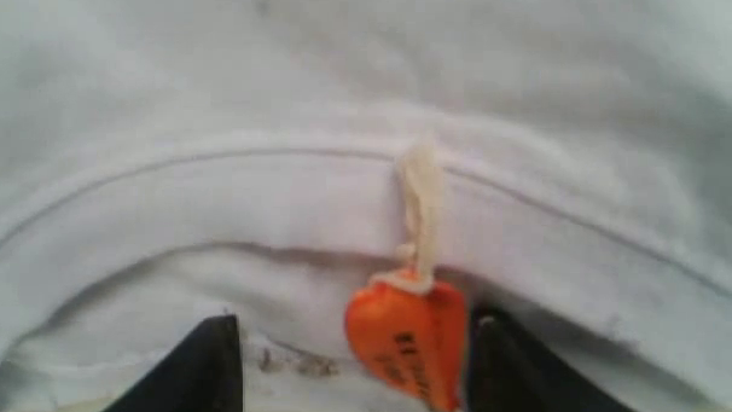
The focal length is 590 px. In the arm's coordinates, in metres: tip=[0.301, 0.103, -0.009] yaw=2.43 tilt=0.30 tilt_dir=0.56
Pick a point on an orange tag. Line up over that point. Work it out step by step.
Orange tag: at (408, 340)
Where the gripper would land: (357, 325)
Error right in the picture ~ 0.010 m
Error up in the picture ~ 0.008 m, after correcting for the viewing angle (in raw pixels, the point is below the landing spot)
Picture right, in the arm's axes = (cos(yaw), sin(yaw)) = (cos(2.43), sin(2.43)) = (-0.757, 0.653)
Picture up, in the arm's axes = (-sin(yaw), cos(yaw)) = (-0.653, -0.757)
Move = error right * picture right + error up * picture up = 0.010 * (-0.757, 0.653) + 0.008 * (-0.653, -0.757) = (-0.013, 0.000) m
Goal = tip + move = (0.301, 0.103) + (-0.013, 0.000) = (0.288, 0.103) m
Length of the move = sqrt((-0.013)**2 + 0.000**2) = 0.013 m
Lined up to begin with (within 0.02 m)? 0.013 < 0.02, so yes
